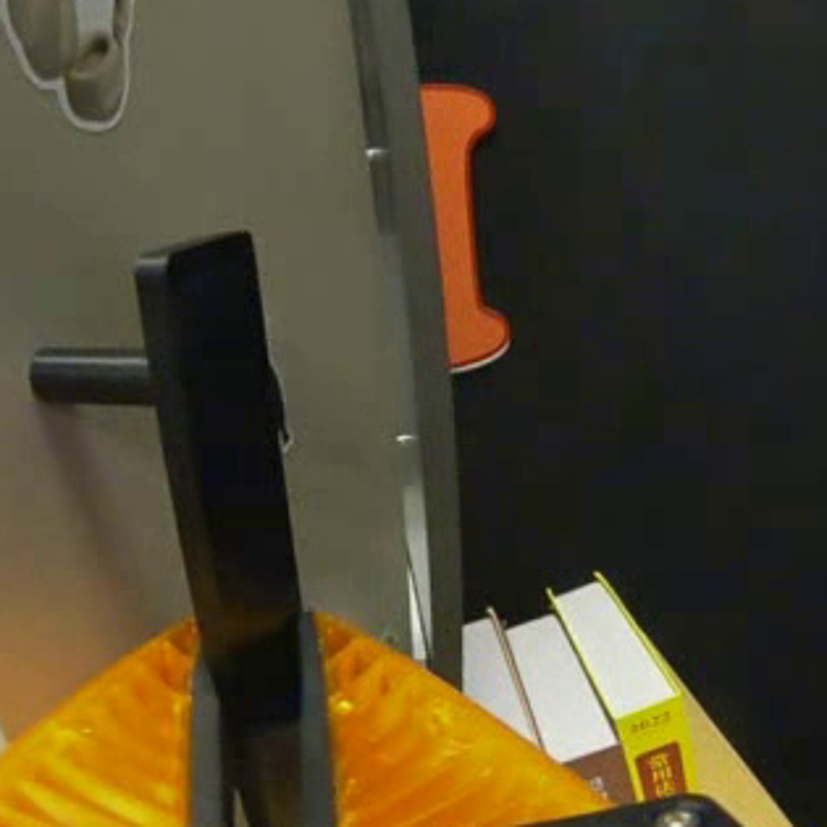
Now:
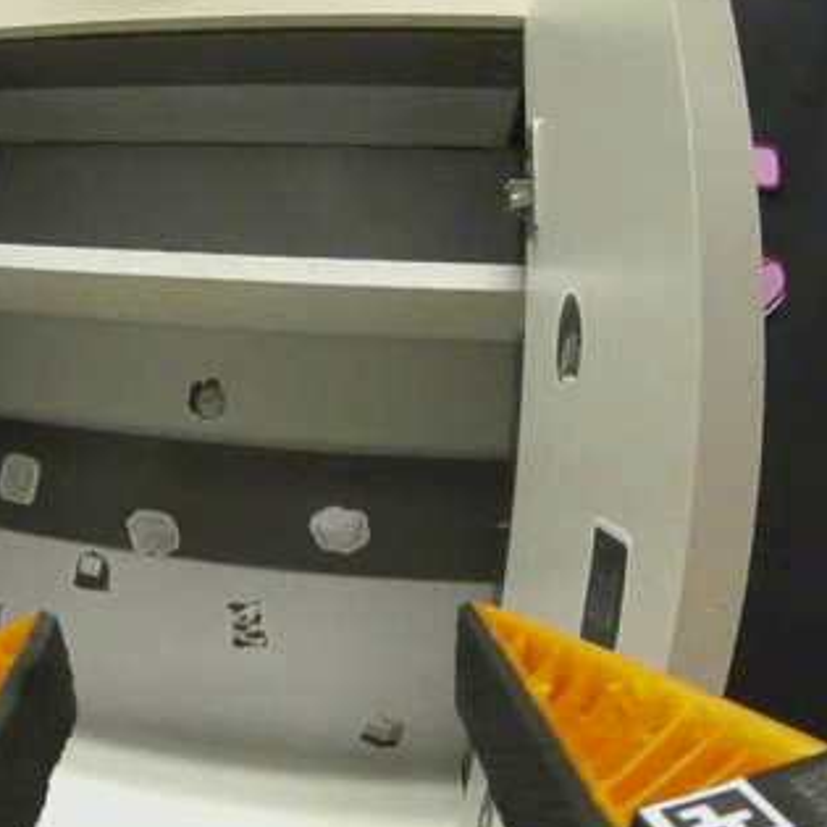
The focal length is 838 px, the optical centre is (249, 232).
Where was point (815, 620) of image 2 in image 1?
[741, 256]
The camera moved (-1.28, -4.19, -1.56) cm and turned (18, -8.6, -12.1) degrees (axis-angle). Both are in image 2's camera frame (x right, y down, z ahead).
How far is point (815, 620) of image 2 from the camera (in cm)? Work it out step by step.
In image 1: (741, 256)
Lens distortion: too large to triangulate
Depth by eye ≈ 25.7 cm
